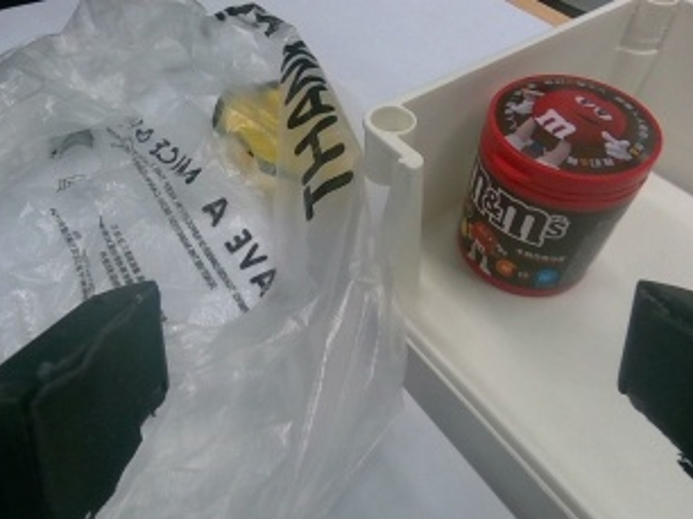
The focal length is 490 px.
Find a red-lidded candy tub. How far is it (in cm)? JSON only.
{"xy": [553, 180], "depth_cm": 17.3}
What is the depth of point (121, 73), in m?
0.296
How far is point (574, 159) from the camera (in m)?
0.172
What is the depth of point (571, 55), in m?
0.234
